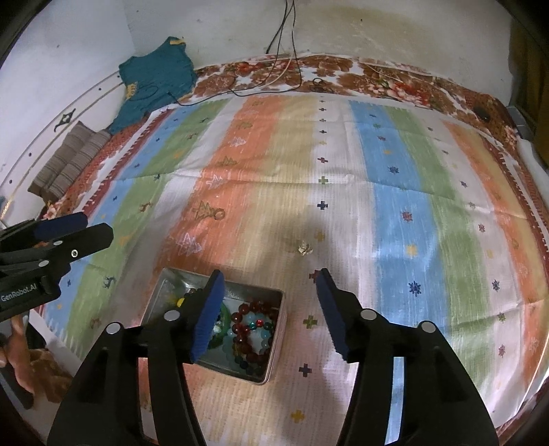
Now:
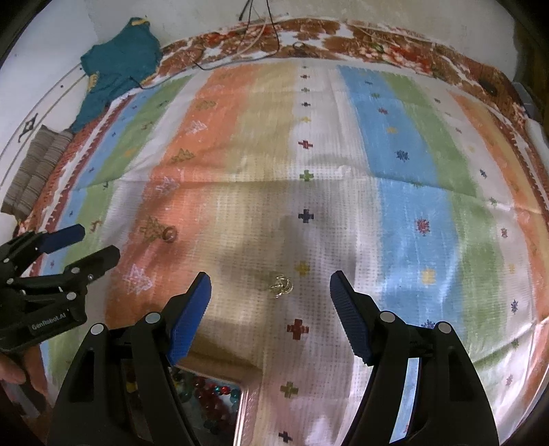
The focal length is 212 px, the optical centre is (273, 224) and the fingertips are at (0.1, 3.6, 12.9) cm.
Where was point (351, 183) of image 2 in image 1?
[354, 185]
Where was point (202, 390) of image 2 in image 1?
[239, 325]
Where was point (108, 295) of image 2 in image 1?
[159, 256]
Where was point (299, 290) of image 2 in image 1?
[317, 251]
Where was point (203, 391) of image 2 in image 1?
[239, 326]
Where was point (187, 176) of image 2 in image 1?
[233, 176]
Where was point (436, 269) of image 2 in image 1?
[418, 245]
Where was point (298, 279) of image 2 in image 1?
[317, 244]
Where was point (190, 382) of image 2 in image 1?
[227, 321]
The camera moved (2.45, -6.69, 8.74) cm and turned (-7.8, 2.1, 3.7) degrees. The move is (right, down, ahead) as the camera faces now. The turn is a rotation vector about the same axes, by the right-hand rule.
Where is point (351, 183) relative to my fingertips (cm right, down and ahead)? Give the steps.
In image 1: (354, 185)
Lens distortion: small
Corrected for the turn = (354, 185) rotated by (7.8, -2.1, -3.7) degrees = (344, 150)
Disparity in y = 150 - 183 = -33 px
Pixels from centre = 150 - 224 = -74 px
Depth = (focal length × move down - pixels from centre × move ahead) / disparity = (212 × (-6.69) - (-74) × 8.74) / (-33) = (-1418.28 - (-646.76)) / (-33) = -771.52 / (-33) = 23.4 cm
Right of the camera ≈ 9.1 cm
Down from the camera ≈ -4.8 cm
Offset = (right, down, depth) - fingertips = (9.1, -4.8, 23.4) - (0.1, 3.6, 12.9) = (9.0, -8.4, 10.5) cm
Between the fingers? no
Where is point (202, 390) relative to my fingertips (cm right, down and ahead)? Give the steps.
In image 1: (239, 325)
Lens distortion: too large to triangulate
Depth by eye ≈ 14.3 cm
Right of the camera ≈ -6.6 cm
Down from the camera ≈ 15.5 cm
Offset = (right, down, depth) - fingertips = (-6.6, 15.5, 14.3) - (0.1, 3.6, 12.9) = (-6.7, 11.9, 1.4) cm
Between the fingers? no
